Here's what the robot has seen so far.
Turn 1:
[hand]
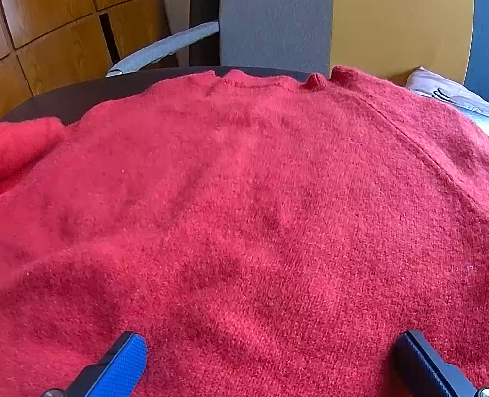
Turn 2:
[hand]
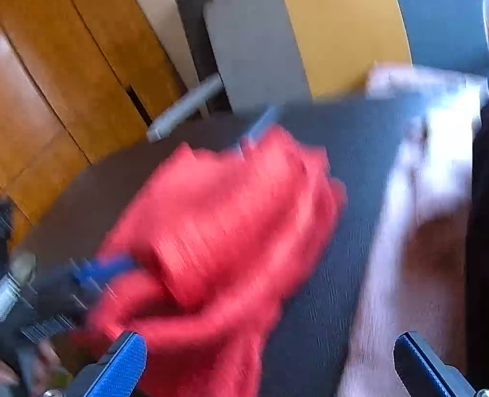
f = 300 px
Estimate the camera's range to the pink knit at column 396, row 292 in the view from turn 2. Approx. 195 mm.
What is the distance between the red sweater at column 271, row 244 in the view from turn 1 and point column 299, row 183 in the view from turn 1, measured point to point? Approx. 45 mm.
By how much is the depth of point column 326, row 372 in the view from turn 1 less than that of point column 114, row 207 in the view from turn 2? 497 mm.
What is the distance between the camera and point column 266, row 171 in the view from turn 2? Approx. 232 mm.
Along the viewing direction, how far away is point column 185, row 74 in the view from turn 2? Approx. 1564 mm.
